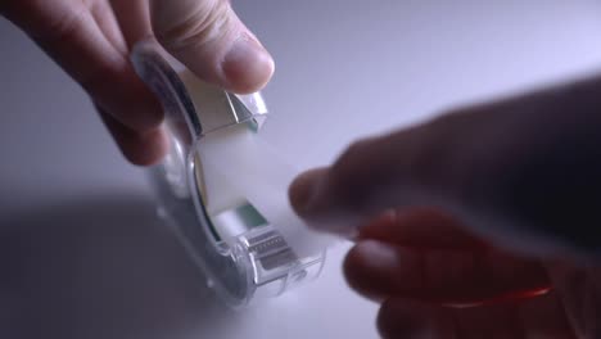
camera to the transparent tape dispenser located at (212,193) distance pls Along the camera's viewing axis, the transparent tape dispenser located at (212,193) is 27.1 cm out.
